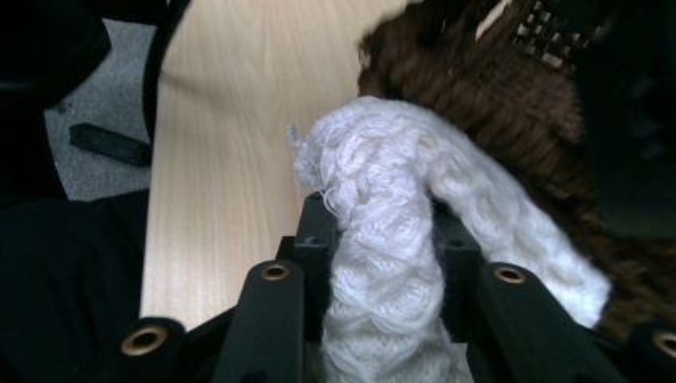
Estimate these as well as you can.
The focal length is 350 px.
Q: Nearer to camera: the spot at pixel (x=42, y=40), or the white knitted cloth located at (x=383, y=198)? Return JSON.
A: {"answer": "white knitted cloth located at (x=383, y=198)"}
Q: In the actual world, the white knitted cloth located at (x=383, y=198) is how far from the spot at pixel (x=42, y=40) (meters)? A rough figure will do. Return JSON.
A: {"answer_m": 0.23}
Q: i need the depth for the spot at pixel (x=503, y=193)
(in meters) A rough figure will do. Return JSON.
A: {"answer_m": 0.09}
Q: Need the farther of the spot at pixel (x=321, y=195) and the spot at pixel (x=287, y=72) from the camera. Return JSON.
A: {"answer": "spot at pixel (x=287, y=72)"}
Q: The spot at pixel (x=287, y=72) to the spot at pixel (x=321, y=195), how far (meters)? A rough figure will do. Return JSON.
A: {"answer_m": 0.19}
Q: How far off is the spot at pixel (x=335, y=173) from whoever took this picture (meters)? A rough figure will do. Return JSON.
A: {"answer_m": 0.08}
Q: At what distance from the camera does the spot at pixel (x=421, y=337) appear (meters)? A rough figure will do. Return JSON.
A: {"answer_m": 0.07}
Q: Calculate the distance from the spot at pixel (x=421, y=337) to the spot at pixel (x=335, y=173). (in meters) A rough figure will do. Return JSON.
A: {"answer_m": 0.04}
